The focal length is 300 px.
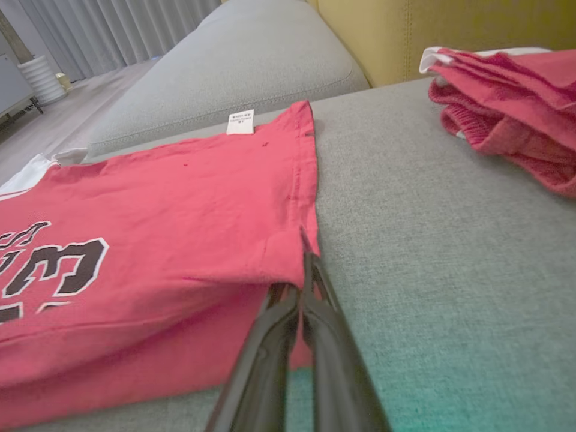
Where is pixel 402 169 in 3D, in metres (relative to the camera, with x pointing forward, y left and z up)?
(0.195, -0.075, 0.030)

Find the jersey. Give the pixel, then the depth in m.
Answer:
[183,198], 0.220 m

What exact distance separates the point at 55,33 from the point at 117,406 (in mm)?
4429

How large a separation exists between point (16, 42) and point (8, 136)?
3.366ft

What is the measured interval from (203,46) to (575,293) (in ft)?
3.076

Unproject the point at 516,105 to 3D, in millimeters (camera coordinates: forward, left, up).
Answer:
(150, -118, 57)

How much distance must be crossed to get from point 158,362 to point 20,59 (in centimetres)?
384.4

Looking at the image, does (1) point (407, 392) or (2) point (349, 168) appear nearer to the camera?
(1) point (407, 392)

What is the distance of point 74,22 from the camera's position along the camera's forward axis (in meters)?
3.192

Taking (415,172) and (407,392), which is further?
(415,172)

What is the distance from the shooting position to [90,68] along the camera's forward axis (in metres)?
3.473

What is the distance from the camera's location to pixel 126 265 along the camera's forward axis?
0.180 meters

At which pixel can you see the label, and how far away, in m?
(240,121), 0.298 m

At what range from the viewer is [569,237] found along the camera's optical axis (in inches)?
5.23

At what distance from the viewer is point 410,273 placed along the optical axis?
0.137 m

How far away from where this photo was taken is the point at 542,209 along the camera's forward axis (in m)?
0.147

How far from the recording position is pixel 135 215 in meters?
0.218

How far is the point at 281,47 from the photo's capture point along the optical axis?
2.141 feet

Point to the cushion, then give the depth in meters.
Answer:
(483, 270), 0.130 meters

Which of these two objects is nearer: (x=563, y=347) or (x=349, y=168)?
(x=563, y=347)
